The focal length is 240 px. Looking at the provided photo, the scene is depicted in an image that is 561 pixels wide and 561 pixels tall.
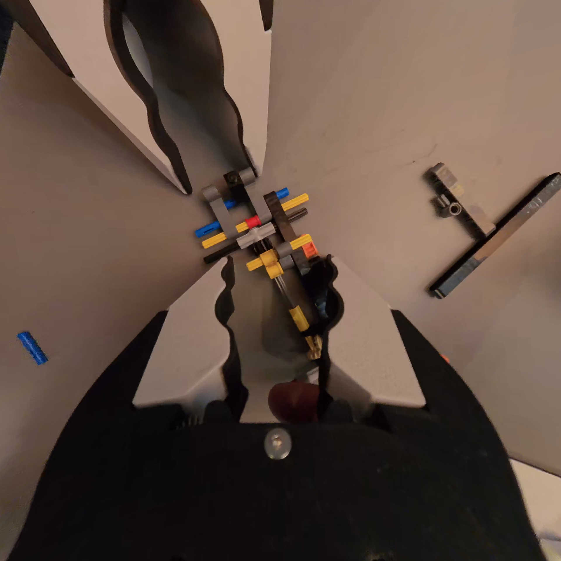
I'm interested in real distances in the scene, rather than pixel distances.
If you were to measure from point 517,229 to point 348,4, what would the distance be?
0.573 ft

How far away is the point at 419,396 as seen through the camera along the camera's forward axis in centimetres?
6.2

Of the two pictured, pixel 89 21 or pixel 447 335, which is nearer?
pixel 89 21

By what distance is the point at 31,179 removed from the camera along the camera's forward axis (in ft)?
0.49

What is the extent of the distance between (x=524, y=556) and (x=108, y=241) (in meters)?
0.20

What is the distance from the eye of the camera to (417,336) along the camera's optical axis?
0.263 feet

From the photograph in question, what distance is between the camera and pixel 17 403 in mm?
163

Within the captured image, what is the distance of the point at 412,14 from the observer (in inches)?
5.58

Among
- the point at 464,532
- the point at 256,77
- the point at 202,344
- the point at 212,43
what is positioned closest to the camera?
the point at 464,532

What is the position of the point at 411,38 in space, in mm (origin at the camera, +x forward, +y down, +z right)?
(143, -147, 79)

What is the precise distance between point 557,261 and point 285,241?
18.0 cm

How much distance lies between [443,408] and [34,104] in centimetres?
25.6

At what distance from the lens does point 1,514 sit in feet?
0.56

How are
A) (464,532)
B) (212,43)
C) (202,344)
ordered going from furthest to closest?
1. (212,43)
2. (202,344)
3. (464,532)

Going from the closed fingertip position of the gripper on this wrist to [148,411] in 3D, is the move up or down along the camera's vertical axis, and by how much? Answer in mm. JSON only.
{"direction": "down", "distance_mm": 47}

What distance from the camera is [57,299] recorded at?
0.16m

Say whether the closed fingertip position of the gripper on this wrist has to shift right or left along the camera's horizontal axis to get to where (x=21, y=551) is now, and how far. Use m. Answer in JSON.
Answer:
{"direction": "left", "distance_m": 0.044}

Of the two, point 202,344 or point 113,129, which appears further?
point 113,129

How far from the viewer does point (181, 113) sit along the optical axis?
14.7 centimetres

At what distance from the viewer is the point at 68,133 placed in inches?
5.84

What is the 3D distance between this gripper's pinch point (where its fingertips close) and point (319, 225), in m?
0.03

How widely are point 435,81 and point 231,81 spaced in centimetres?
13.0

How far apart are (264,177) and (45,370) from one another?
19.9 centimetres

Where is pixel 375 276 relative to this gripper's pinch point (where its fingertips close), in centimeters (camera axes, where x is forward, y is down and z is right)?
(0.4, 1.2, 6.3)

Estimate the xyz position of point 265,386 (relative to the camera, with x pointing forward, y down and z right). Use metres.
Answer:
(0.163, 0.074, -0.010)

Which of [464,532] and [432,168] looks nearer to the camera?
[464,532]

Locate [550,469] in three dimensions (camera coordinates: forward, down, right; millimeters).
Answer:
(167, 134, 192)
